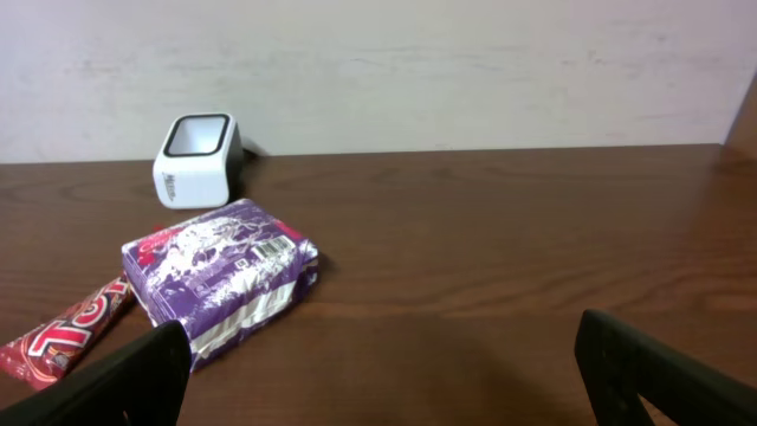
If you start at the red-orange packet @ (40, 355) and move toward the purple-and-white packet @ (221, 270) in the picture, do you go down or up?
up
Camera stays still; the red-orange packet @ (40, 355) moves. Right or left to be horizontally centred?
right
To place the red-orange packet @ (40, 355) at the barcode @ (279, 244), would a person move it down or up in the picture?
up
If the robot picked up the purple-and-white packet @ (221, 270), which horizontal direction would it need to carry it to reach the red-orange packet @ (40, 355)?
left
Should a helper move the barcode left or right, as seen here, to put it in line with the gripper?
right
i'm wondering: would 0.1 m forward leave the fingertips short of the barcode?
yes
